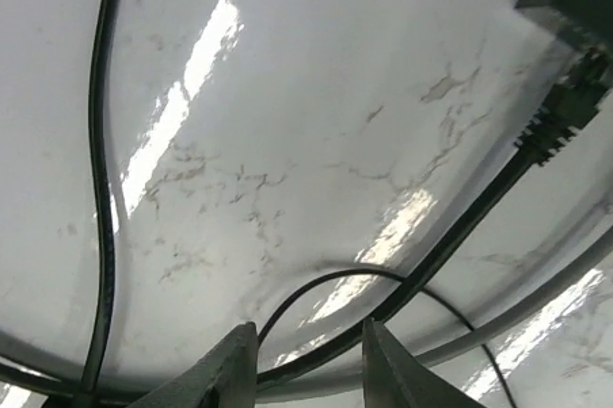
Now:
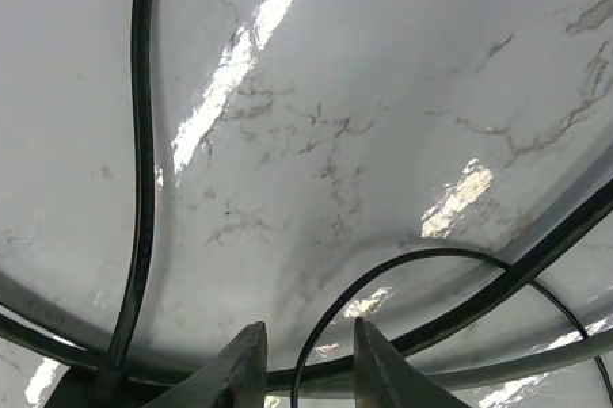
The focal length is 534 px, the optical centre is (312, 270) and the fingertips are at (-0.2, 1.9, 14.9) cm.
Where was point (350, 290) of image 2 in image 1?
[280, 309]
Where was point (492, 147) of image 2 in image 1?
[379, 188]
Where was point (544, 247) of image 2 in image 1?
[427, 262]
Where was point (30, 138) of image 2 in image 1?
[5, 206]
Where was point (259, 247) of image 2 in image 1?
[204, 280]
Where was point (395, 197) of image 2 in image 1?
[309, 232]
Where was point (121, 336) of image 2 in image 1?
[93, 362]
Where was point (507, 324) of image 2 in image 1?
[410, 326]
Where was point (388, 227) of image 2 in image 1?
[306, 256]
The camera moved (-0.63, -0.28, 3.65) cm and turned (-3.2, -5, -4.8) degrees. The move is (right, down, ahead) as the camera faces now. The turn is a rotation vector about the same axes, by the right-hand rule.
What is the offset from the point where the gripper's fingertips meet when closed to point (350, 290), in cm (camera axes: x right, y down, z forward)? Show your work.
Same point in image 1: (280, 309)
Lens distortion: small
Corrected for the turn = (280, 309) rotated by (3.2, 5, 4.8) degrees = (325, 278)
Disparity in x = 325 - 350 = -25 px
Pixels from centre = 325 - 312 = 13 px
Depth = (focal length * move right - pixels from centre * move ahead) / disparity = (534 * (-0.63) - 13 * 3.65) / (-25) = (-336.42 - 47.45) / (-25) = -383.87 / (-25) = 15.4 cm
Right of the camera = (x - centre x) * depth / focal length = (350 - 312) * 15.4 / 534 = 1.1 cm
Down from the camera = (y - centre y) * depth / focal length = (290 - 270) * 15.4 / 534 = 0.6 cm
From the fingertips = (right, down, depth) - fingertips = (1.1, 0.6, 15.4) - (-0.2, 1.9, 14.9) = (1.3, -1.3, 0.5) cm
Between the fingers? maybe
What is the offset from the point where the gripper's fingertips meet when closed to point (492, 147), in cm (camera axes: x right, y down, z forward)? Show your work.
Same point in image 1: (379, 188)
Lens distortion: small
Corrected for the turn = (379, 188) rotated by (3.2, 5, 4.8) degrees = (436, 164)
Disparity in x = 436 - 492 = -56 px
Pixels from centre = 436 - 312 = 124 px
Depth = (focal length * move right - pixels from centre * move ahead) / disparity = (534 * (-0.63) - 124 * 3.65) / (-56) = (-336.42 - 452.6) / (-56) = -789.02 / (-56) = 14.1 cm
Right of the camera = (x - centre x) * depth / focal length = (492 - 312) * 14.1 / 534 = 4.8 cm
Down from the camera = (y - centre y) * depth / focal length = (147 - 270) * 14.1 / 534 = -3.2 cm
From the fingertips = (right, down, depth) - fingertips = (4.8, -3.2, 14.1) - (-0.2, 1.9, 14.9) = (5.0, -5.1, -0.8) cm
Between the fingers? no
